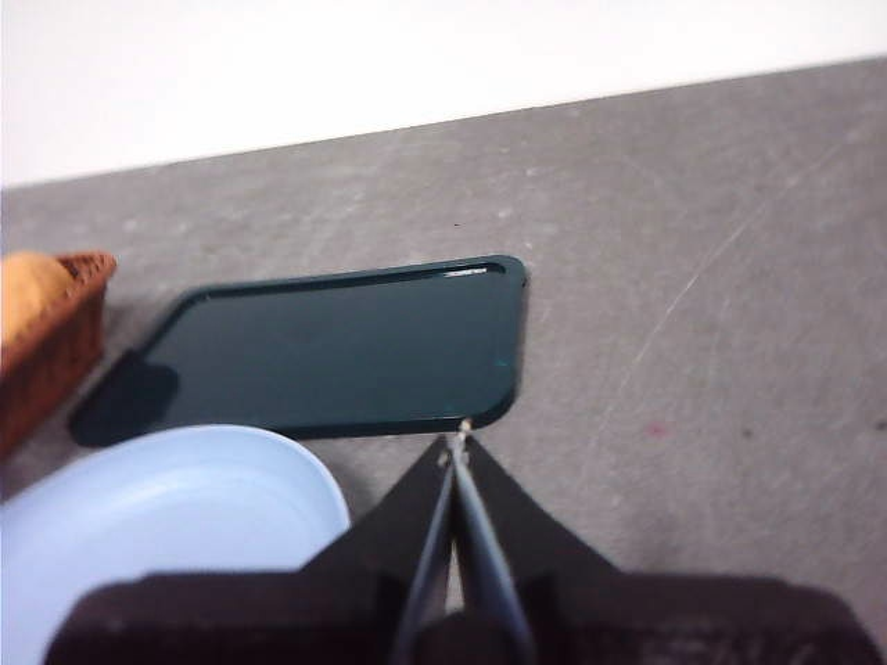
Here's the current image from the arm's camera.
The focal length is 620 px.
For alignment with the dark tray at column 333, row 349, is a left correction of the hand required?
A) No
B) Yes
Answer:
B
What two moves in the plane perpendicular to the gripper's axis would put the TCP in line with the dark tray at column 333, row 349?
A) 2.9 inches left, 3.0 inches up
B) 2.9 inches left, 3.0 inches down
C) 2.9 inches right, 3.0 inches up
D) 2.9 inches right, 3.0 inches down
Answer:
B
